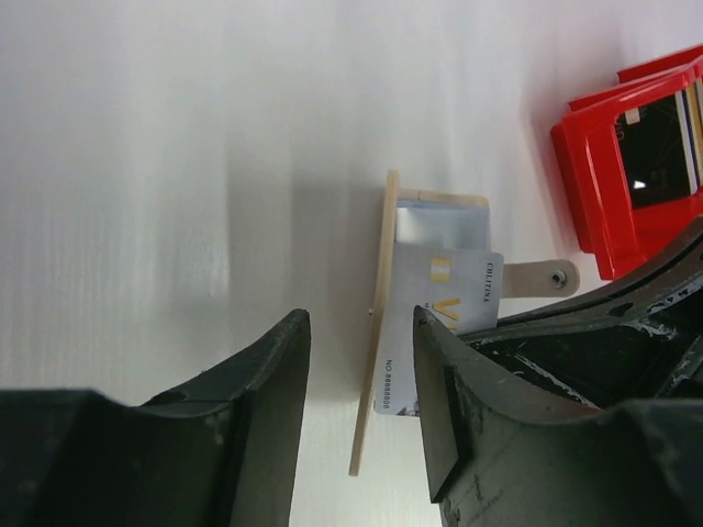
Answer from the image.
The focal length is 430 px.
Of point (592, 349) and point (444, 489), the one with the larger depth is point (592, 349).
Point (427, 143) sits 23.1 cm from the camera.
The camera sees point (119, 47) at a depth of 14.4 cm.
